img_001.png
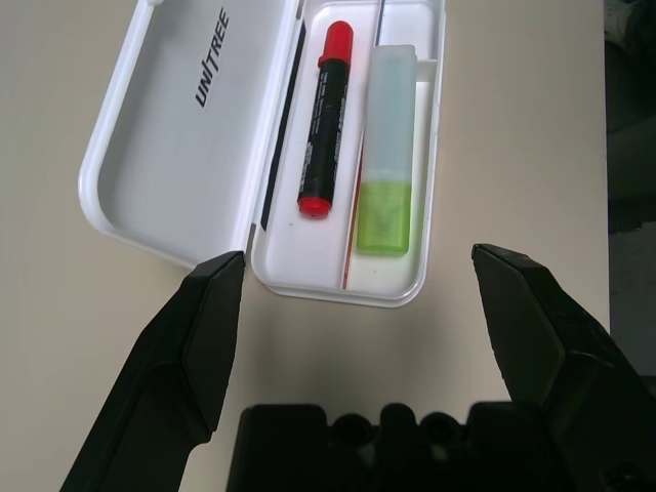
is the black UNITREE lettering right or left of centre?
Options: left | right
left
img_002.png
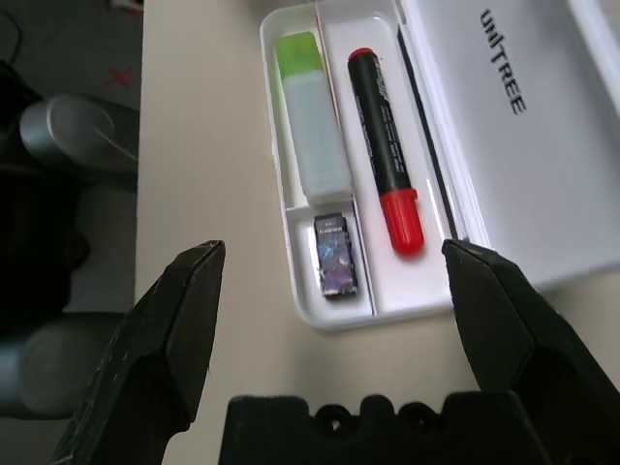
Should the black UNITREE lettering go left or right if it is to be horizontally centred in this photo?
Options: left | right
left
